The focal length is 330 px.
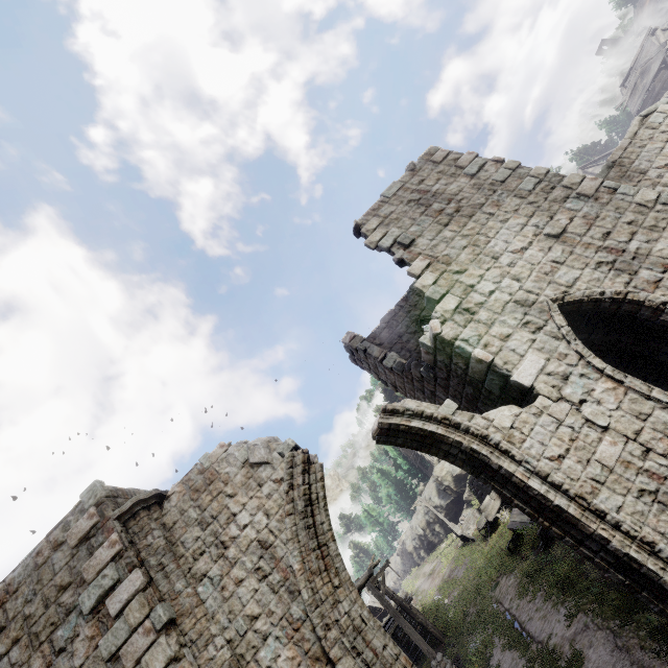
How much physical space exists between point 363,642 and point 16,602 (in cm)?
655

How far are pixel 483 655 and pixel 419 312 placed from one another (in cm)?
1323

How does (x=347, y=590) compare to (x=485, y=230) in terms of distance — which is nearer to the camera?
(x=347, y=590)

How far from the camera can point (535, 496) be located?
5426 mm

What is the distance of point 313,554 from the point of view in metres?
5.66

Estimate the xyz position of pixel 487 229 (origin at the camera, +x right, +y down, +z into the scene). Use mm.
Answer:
(3954, -2694, 8578)

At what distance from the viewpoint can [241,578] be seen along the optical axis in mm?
5883

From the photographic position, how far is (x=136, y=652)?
17.4 feet

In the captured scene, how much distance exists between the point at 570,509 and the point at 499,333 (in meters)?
3.32

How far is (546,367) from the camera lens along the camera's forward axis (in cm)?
644

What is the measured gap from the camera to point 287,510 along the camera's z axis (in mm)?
6047

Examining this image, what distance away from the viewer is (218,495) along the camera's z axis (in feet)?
22.2

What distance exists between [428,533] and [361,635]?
135ft

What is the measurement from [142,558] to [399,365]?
8.01m

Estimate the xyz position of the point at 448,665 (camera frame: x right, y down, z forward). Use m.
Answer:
(4.51, 13.08, 13.18)

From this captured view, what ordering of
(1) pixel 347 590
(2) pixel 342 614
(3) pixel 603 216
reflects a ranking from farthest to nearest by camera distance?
(3) pixel 603 216 → (1) pixel 347 590 → (2) pixel 342 614

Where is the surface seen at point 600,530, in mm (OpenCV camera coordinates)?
(3942, 2908, 4938)

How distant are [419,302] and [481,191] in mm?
5896

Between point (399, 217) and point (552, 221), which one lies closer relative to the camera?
point (552, 221)

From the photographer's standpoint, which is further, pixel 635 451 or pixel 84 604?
pixel 84 604

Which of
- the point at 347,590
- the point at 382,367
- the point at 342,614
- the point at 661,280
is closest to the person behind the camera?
the point at 342,614

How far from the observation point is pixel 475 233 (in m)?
8.61

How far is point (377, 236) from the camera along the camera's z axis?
9.37 meters
